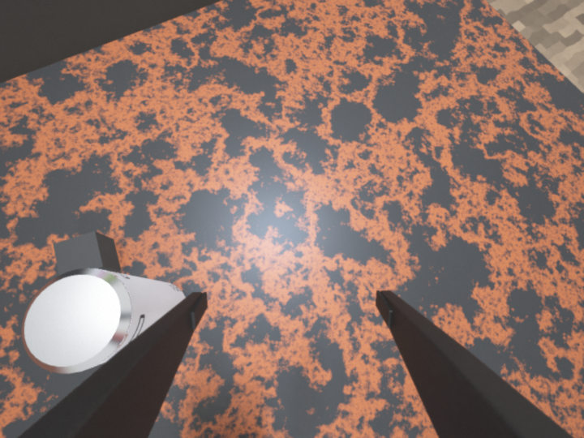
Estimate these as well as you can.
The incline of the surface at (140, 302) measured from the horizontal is 90 deg.
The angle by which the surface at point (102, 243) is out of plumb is 0 deg.
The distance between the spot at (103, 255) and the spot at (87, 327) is 130 mm.
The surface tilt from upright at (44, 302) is 90 deg.
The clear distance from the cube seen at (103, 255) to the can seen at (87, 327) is 31 mm.
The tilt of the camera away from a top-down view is 18 deg.
